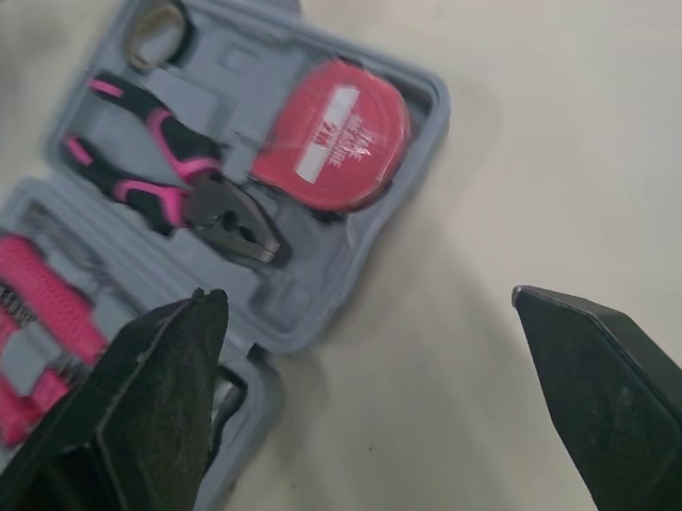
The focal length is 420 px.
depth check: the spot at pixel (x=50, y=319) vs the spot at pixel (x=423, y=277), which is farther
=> the spot at pixel (x=50, y=319)
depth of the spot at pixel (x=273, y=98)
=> 203 mm
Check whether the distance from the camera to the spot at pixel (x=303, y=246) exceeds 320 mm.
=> no
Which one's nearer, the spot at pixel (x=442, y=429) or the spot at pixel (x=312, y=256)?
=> the spot at pixel (x=442, y=429)
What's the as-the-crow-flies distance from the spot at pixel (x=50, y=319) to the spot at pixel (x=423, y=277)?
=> 187 mm
